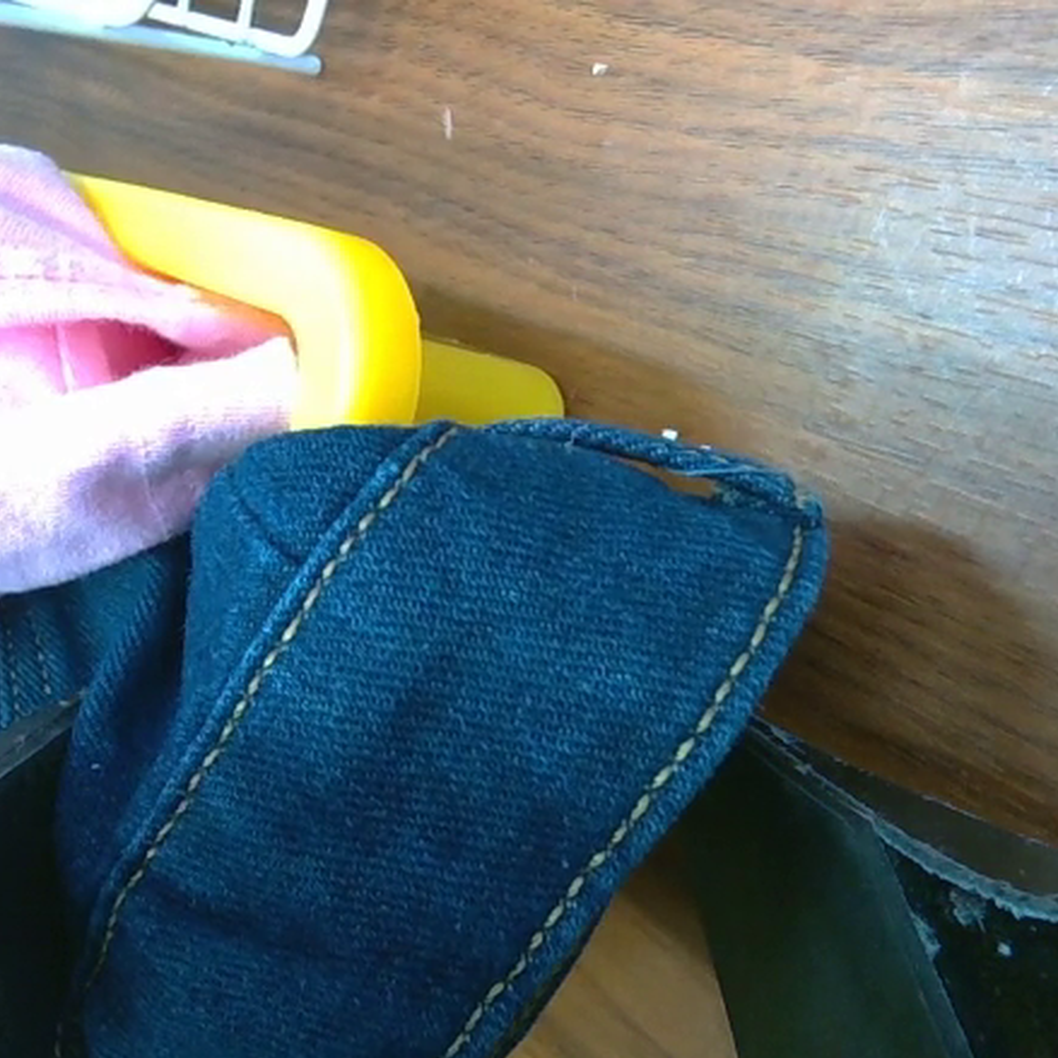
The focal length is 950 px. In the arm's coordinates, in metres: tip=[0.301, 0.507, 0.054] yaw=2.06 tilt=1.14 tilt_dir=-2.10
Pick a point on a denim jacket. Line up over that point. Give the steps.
Denim jacket: pixel (451, 796)
Going straight down, the gripper lands at: (388, 707)
Gap right in the picture ≈ 0.046 m
Gap up in the picture ≈ -0.002 m
Picture right, in the arm's axes = (cos(yaw), sin(yaw)) = (cos(2.06), sin(2.06)) = (-0.470, 0.883)
Picture up, in the arm's axes = (-sin(yaw), cos(yaw)) = (-0.883, -0.470)
Move = gap right × picture right + gap up × picture up = 0.046 × (-0.470, 0.883) + (-0.002) × (-0.883, -0.470) = (-0.020, 0.042) m
New position = tip + move = (0.301, 0.507) + (-0.020, 0.042) = (0.281, 0.549) m
Length of the move = √((-0.020)² + 0.042²) = 0.047 m
Lined up before the move (within 0.02 m)? 0.047 ≥ 0.02, so no
